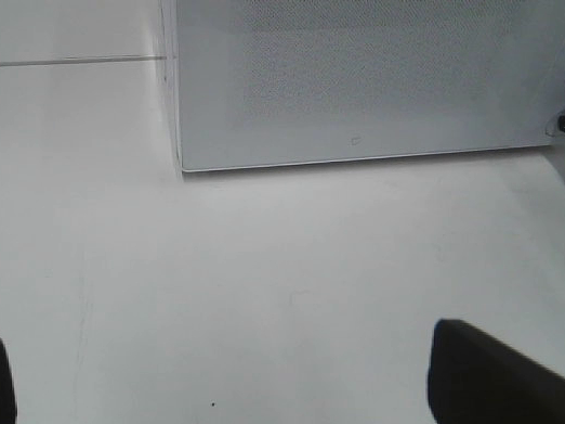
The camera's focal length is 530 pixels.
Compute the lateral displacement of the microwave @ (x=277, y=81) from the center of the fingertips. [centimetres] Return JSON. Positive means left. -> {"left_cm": -5.3}
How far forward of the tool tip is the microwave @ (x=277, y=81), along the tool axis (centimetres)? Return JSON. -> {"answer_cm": 38.7}
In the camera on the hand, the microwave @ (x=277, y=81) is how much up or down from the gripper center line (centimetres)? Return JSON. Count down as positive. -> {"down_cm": -3.2}
